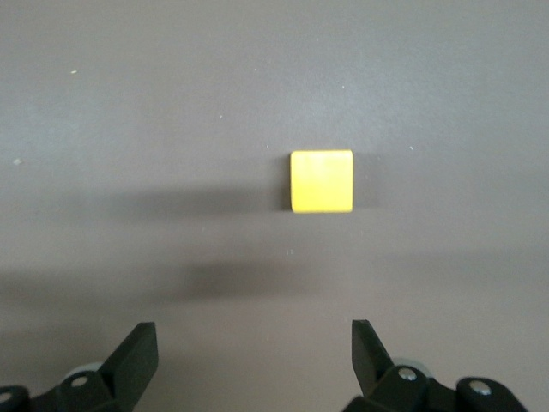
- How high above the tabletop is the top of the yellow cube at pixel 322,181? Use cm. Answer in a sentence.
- Measured up from the tabletop, the highest point of the yellow cube at pixel 322,181 is at 4.9 cm.
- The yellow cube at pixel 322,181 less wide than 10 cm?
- yes
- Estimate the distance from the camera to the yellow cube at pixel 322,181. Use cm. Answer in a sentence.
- The camera is separated from the yellow cube at pixel 322,181 by 26.4 cm.
